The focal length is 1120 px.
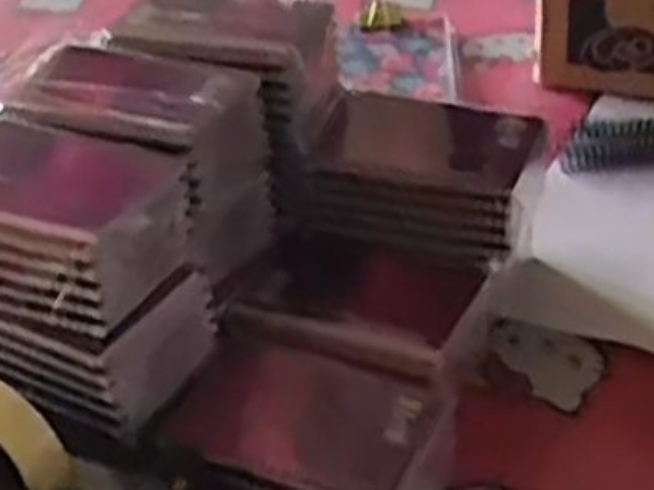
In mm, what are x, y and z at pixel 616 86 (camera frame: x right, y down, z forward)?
(234, -128, 915)

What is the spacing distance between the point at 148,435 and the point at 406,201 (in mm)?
206

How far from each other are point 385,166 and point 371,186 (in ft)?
0.050

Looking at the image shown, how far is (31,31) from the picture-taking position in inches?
44.74

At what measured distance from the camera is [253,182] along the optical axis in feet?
2.186

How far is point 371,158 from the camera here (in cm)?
68.3

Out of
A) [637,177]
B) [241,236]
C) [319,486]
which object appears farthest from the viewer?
[637,177]

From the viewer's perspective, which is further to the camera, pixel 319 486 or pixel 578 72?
pixel 578 72

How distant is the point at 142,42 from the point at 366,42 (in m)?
0.375

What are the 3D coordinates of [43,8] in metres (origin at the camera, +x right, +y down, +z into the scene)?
(-0.305, -0.255, 1.192)

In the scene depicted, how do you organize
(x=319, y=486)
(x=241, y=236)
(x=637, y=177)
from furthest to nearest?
(x=637, y=177) → (x=241, y=236) → (x=319, y=486)

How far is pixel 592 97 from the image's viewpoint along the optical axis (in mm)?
928

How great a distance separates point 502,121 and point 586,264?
0.414 ft

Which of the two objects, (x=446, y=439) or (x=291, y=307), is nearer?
(x=446, y=439)

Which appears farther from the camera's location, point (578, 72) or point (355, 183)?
point (578, 72)

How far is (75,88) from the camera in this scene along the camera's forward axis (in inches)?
25.63

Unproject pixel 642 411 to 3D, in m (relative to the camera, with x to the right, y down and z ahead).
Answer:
(0.178, 0.094, 0.641)

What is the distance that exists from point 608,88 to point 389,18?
0.729ft

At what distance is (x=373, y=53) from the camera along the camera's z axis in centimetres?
101.7

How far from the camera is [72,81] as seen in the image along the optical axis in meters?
0.656

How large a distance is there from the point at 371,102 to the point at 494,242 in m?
0.127

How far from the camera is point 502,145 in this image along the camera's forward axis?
661 mm

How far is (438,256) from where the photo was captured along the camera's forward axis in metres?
0.670
